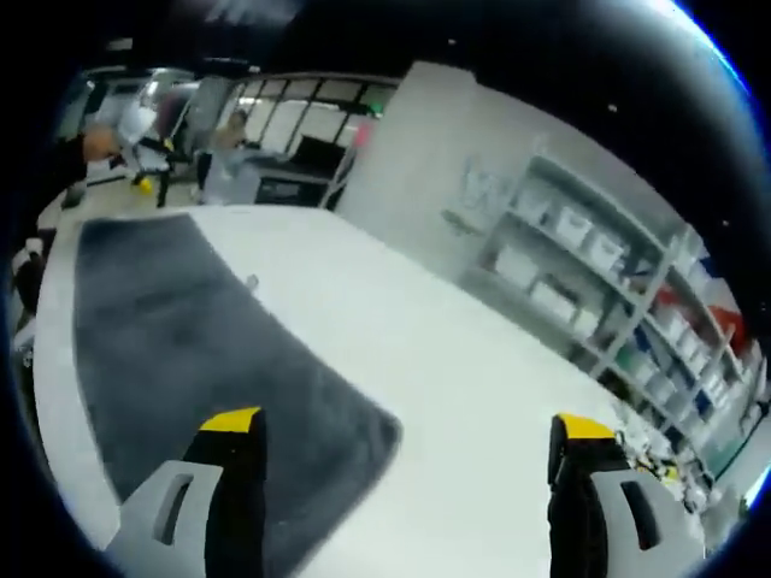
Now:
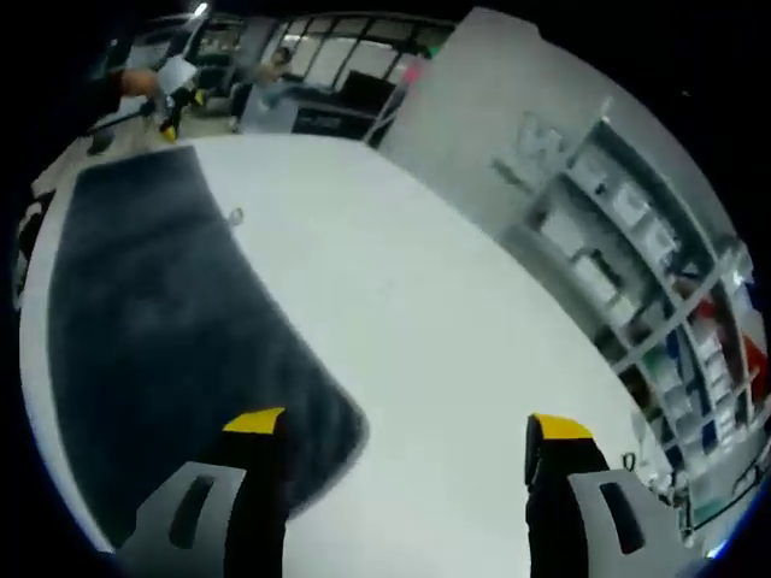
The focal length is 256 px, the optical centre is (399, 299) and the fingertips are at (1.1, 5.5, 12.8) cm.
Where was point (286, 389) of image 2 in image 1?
[330, 411]
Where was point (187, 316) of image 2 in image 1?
[229, 361]
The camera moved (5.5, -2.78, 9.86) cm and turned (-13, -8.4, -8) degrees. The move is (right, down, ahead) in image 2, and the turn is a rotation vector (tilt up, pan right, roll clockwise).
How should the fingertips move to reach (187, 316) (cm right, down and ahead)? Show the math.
Match in image 1: (229, 361)
Lens distortion: too large to triangulate
Depth by eye ~ 19.8 cm
Right of the camera ~ -22.1 cm
Down from the camera ~ 1.7 cm
From the fingertips = (right, down, depth) - fingertips = (-22.1, 1.7, 19.8) - (1.1, 5.5, 12.8) = (-23.2, -3.8, 7.0) cm
Would the fingertips close on that exact spot? no
